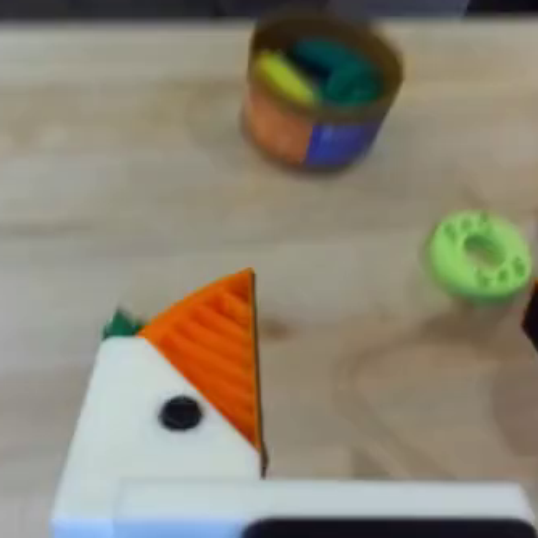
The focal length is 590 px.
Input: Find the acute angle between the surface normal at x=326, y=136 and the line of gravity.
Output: about 87°
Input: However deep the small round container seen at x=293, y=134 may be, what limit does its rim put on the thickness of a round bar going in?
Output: about 127mm
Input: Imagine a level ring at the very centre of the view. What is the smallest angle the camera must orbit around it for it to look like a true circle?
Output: about 34°
